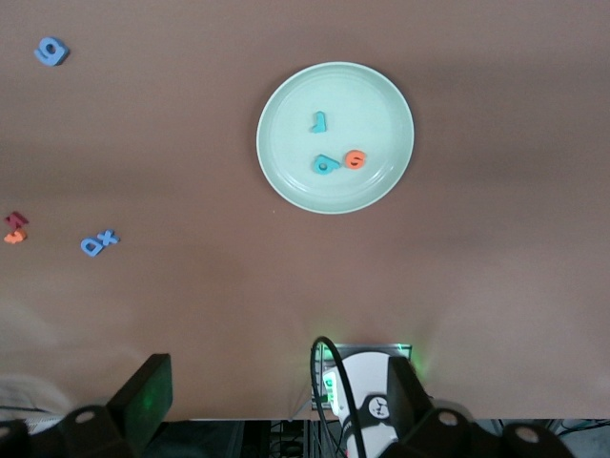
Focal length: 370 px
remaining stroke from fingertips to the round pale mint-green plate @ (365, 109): 31.9 cm
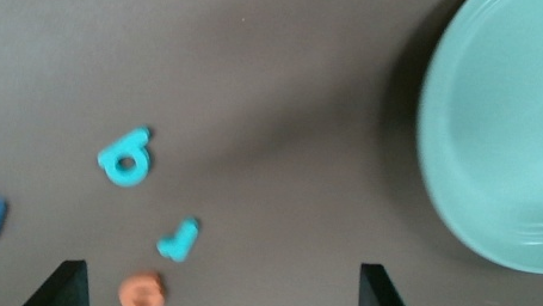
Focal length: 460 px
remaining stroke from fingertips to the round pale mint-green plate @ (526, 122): 11.4 cm
